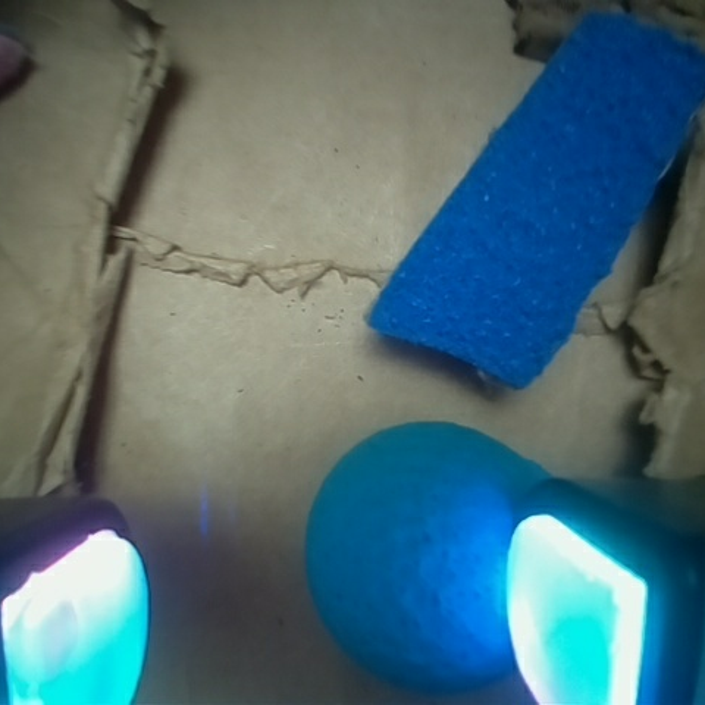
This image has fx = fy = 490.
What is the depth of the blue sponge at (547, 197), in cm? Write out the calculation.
Actual size ≈ 2.6 cm
Opposite edges: (483, 151), (619, 248)
Size in the image = √((619 - 483)² + (248 - 151)²) = 167 px
Distance = focal length × actual size / size in the image = 490 × 2.6 / 167 = 7.6 cm
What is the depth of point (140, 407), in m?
0.095
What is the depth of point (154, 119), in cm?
9.7
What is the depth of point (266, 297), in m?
0.095
